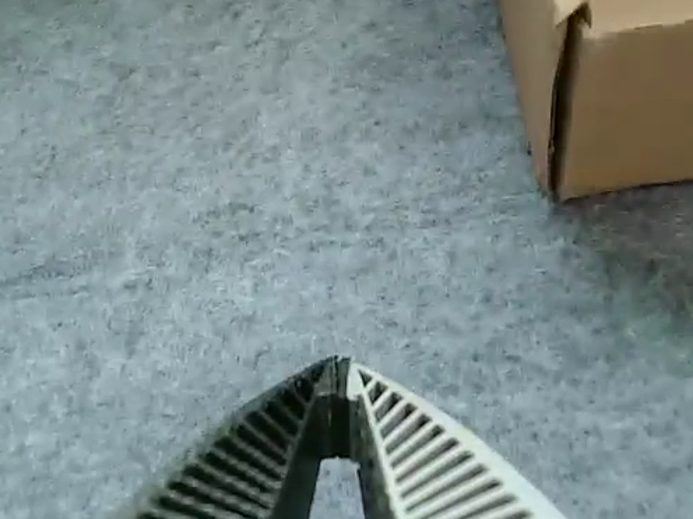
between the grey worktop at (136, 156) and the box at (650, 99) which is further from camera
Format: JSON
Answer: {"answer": "grey worktop"}
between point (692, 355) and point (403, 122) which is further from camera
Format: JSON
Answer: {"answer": "point (403, 122)"}
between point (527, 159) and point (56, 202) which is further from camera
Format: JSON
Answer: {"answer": "point (56, 202)"}
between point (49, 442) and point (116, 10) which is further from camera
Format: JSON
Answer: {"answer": "point (116, 10)"}
